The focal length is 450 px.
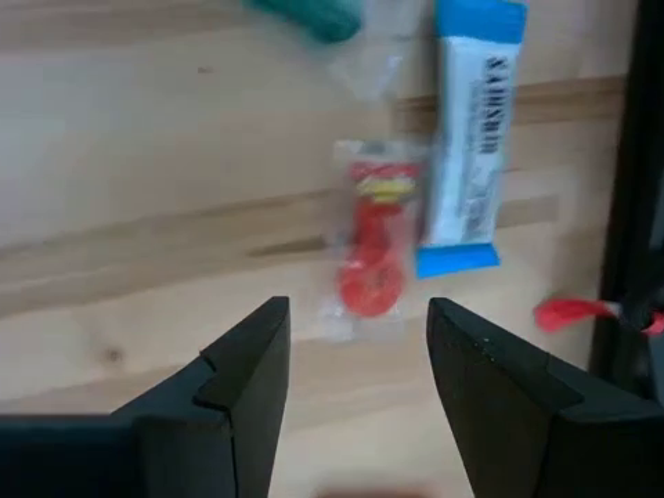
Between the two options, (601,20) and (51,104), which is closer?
(51,104)

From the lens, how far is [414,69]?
0.149m

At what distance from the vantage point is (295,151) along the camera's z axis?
0.151 meters

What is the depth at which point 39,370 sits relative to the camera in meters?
0.158

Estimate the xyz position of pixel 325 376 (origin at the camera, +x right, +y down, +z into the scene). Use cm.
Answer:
(-0.3, 5.3, 18.6)

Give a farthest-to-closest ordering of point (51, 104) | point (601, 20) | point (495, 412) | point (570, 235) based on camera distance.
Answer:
1. point (570, 235)
2. point (601, 20)
3. point (51, 104)
4. point (495, 412)

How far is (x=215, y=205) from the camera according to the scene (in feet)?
0.498

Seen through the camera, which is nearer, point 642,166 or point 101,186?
point 101,186

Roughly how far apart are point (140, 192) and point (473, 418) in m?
0.119

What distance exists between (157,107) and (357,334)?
0.110 metres

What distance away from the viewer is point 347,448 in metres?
0.202

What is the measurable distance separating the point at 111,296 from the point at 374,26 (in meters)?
0.125

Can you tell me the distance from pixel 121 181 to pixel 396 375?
131 millimetres

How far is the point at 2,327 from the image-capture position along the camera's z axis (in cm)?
15.0

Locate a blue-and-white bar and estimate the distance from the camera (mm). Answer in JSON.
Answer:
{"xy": [469, 132], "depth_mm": 150}

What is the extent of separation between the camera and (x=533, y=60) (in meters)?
0.158

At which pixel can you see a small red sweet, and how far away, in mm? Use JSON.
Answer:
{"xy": [371, 249], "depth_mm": 169}

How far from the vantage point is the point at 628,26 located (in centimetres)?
16.2

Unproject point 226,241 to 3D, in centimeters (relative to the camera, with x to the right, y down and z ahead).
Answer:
(-3.7, -0.3, 15.7)
